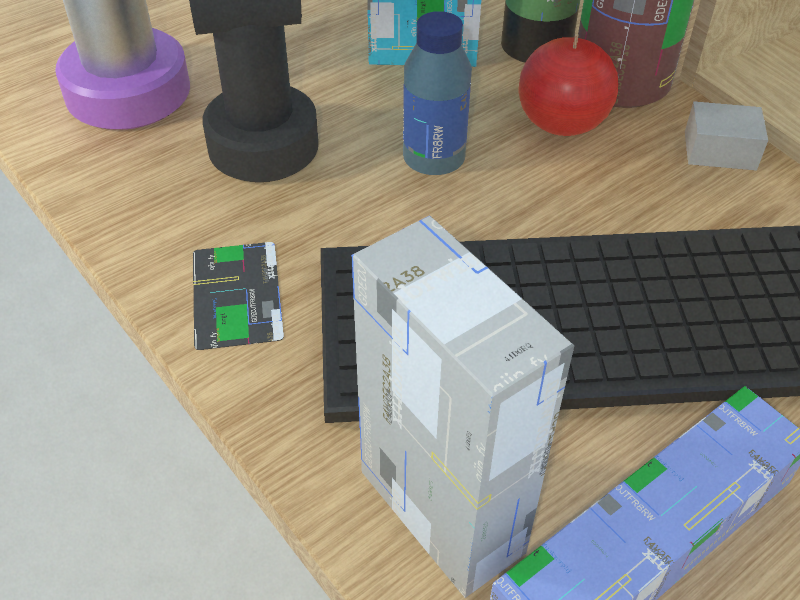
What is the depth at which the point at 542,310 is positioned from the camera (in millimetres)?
559

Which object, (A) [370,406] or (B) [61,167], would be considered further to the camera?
(B) [61,167]

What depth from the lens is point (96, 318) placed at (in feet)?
5.680

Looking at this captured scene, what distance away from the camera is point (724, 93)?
28.12 inches

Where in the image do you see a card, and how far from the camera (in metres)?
[236,296], 0.587 metres

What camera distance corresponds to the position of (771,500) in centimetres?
49.3

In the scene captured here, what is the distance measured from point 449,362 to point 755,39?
0.535m

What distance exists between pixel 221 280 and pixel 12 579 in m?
1.013

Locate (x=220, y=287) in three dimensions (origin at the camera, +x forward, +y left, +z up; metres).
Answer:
(0.592, 0.115, 0.008)

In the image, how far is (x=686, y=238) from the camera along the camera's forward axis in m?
0.601

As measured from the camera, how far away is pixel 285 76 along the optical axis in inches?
24.81

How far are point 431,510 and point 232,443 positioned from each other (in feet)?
0.441

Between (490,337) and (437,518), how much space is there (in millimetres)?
126

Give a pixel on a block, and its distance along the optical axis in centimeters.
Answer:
(725,136), 65.5 centimeters

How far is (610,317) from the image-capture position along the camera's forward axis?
1.823ft

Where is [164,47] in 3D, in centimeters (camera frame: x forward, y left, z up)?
(71.3, 18.2, 19.5)

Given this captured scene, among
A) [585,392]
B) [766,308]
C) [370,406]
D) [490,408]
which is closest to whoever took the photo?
[490,408]

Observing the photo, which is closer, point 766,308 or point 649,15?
point 766,308

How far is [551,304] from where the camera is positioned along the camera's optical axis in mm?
562
